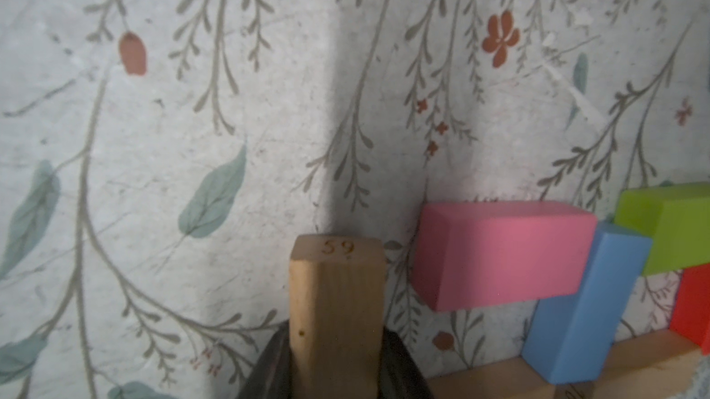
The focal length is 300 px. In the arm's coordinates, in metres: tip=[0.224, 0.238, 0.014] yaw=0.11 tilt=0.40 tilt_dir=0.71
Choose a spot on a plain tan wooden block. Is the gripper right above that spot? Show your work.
Plain tan wooden block: pixel (649, 368)
Spot straight below the gripper: (341, 347)
Error right in the picture ~ 0.147 m
Error up in the picture ~ -0.042 m
Picture right, in the arm's axes = (cos(yaw), sin(yaw)) = (cos(0.11), sin(0.11)) = (0.994, 0.110)
Picture up, in the arm's axes = (-sin(yaw), cos(yaw)) = (-0.110, 0.994)
Move = error right * picture right + error up * picture up = 0.147 * (0.994, 0.110) + (-0.042) * (-0.110, 0.994) = (0.151, -0.026) m
New position = tip + move = (0.224, 0.238) + (0.151, -0.026) = (0.375, 0.212) m
Distance to move = sqrt(0.151**2 + (-0.026)**2) = 0.153 m
Lined up (within 0.02 m)? 0.153 >= 0.02, so no
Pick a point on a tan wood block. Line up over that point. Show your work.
Tan wood block: pixel (316, 305)
Spot straight below the gripper: (341, 347)
Error right in the picture ~ -0.010 m
Error up in the picture ~ 0.022 m
Picture right, in the arm's axes = (cos(yaw), sin(yaw)) = (cos(0.11), sin(0.11)) = (0.994, 0.110)
Picture up, in the arm's axes = (-sin(yaw), cos(yaw)) = (-0.110, 0.994)
Move = error right * picture right + error up * picture up = -0.010 * (0.994, 0.110) + 0.022 * (-0.110, 0.994) = (-0.012, 0.021) m
New position = tip + move = (0.224, 0.238) + (-0.012, 0.021) = (0.212, 0.259) m
Distance to move = sqrt((-0.012)**2 + 0.021**2) = 0.024 m
Lined up before the move (within 0.02 m)? 0.024 >= 0.02, so no
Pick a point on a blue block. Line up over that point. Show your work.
Blue block: pixel (576, 321)
Spot straight below the gripper: (341, 347)
Error right in the picture ~ 0.091 m
Error up in the picture ~ -0.006 m, after correcting for the viewing angle (in raw pixels, the point is above the landing spot)
Picture right, in the arm's axes = (cos(yaw), sin(yaw)) = (cos(0.11), sin(0.11)) = (0.994, 0.110)
Picture up, in the arm's axes = (-sin(yaw), cos(yaw)) = (-0.110, 0.994)
Move = error right * picture right + error up * picture up = 0.091 * (0.994, 0.110) + (-0.006) * (-0.110, 0.994) = (0.091, 0.004) m
New position = tip + move = (0.224, 0.238) + (0.091, 0.004) = (0.315, 0.242) m
Distance to move = sqrt(0.091**2 + 0.004**2) = 0.091 m
Lined up before the move (within 0.02 m)? 0.091 >= 0.02, so no
